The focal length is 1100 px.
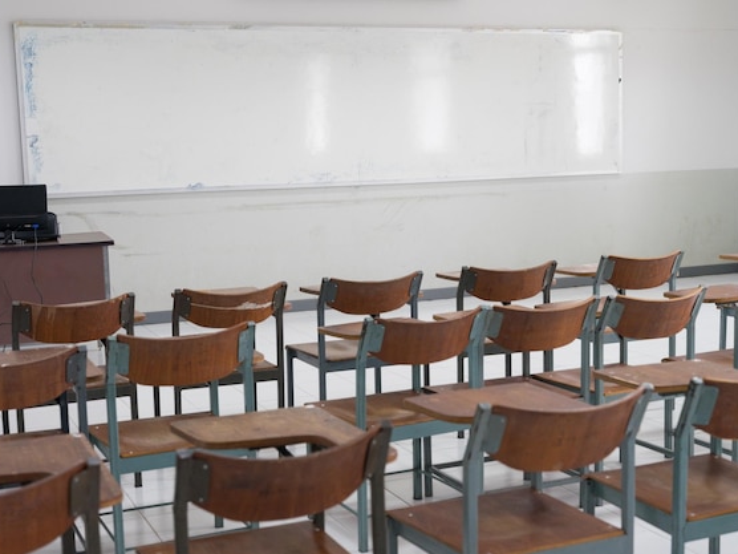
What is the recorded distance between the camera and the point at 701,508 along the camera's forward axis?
110 inches

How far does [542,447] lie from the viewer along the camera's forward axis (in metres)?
2.44

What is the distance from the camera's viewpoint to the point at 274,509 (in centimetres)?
215

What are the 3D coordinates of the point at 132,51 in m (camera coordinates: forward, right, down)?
(8.15, -1.77, -1.68)

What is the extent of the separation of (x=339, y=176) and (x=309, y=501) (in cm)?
688

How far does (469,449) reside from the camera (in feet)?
7.90

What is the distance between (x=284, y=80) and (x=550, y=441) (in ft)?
21.6

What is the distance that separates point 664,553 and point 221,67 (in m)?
5.86

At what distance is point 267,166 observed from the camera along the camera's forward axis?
8.67 metres

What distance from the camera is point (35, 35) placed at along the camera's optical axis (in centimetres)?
787

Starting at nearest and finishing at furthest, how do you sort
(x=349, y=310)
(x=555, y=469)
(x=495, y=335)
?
(x=555, y=469) → (x=495, y=335) → (x=349, y=310)

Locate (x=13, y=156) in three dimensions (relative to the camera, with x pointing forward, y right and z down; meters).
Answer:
(7.92, -2.58, -0.88)

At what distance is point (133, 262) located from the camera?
8.40 meters

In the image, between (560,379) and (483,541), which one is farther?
(560,379)

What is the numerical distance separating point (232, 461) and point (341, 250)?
701 centimetres

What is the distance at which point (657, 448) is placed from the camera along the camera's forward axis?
446 cm

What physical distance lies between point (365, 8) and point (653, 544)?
616cm

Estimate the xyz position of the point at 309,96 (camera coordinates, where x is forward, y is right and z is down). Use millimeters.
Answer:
(8744, -471, -1441)

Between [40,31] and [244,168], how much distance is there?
1.82 meters

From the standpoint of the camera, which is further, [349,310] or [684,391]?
[349,310]

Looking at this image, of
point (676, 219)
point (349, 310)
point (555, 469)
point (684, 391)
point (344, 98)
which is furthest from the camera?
point (676, 219)

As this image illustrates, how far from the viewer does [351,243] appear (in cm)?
911

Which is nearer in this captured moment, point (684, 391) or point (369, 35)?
point (684, 391)
